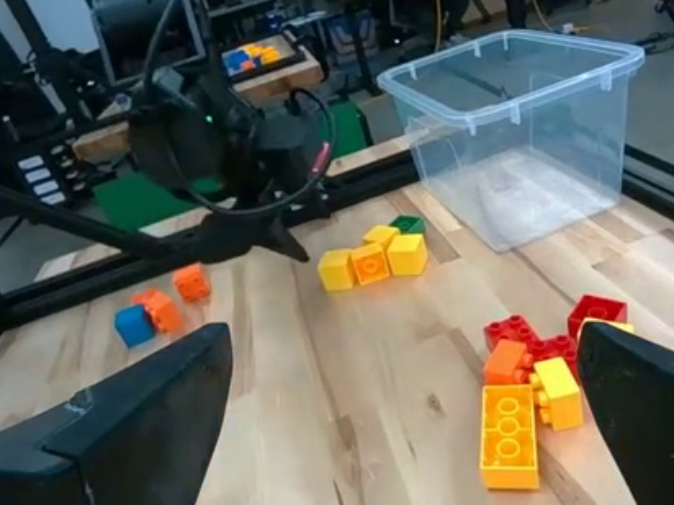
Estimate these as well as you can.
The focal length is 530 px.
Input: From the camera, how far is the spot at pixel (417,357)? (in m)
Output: 0.427 m.
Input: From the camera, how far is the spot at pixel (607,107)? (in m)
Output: 0.457 m.
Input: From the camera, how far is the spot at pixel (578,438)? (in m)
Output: 0.320 m.
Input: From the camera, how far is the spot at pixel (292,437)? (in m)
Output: 0.395 m.
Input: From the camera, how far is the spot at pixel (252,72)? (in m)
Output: 1.781 m.
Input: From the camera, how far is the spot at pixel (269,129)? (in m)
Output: 0.466 m.
